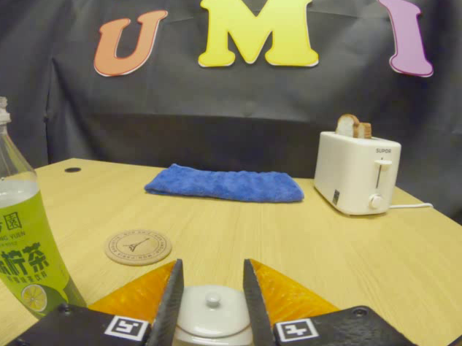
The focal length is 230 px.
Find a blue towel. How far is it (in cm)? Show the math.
Pixel: (224, 184)
Edges: (154, 178), (301, 190)
Span in pixels = sqrt((301 - 154)**2 + (190 - 178)**2) = 147 px
True span ~ 34.4 cm
Depth = focal length * true span / span in pixels = 230 * 34.4 / 147 = 53.8 cm
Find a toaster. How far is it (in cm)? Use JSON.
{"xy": [357, 173], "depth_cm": 36.7}
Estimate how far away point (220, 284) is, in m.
0.208
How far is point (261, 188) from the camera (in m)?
0.498
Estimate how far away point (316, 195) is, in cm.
50.0
